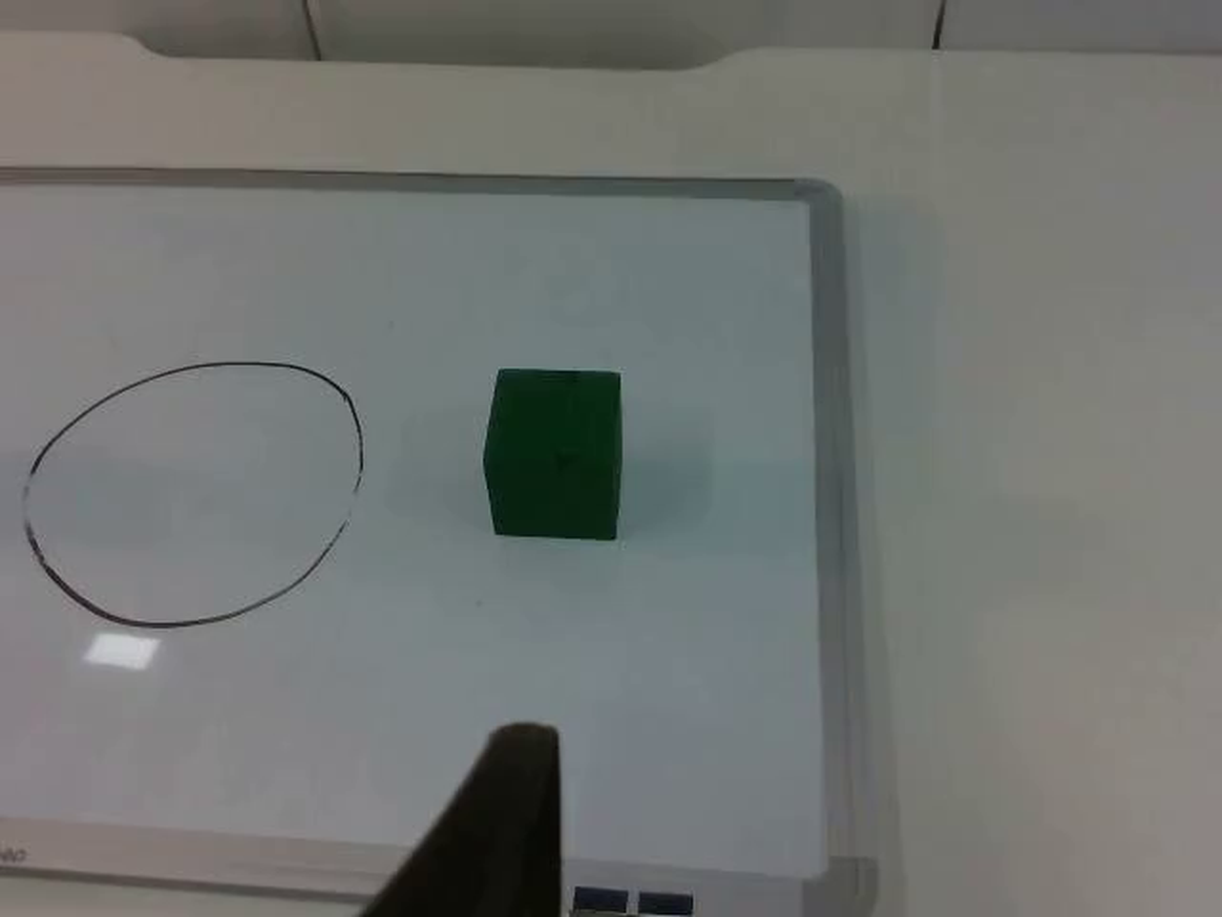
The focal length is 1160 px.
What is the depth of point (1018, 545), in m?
0.457
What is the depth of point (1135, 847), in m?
0.379
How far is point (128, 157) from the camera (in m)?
0.662
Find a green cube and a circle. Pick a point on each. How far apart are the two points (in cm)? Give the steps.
Green cube: pixel (554, 421), depth ~ 43.4 cm
Circle: pixel (197, 491), depth ~ 49.2 cm
Gap in the image plane ~ 15.5 cm
Depth gap = 49.2 - 43.4 = 5.8 cm
Total distance = sqrt(gap in the image plane**2 + depth gap**2) = sqrt(15.5**2 + 5.8**2) = 16.5 cm
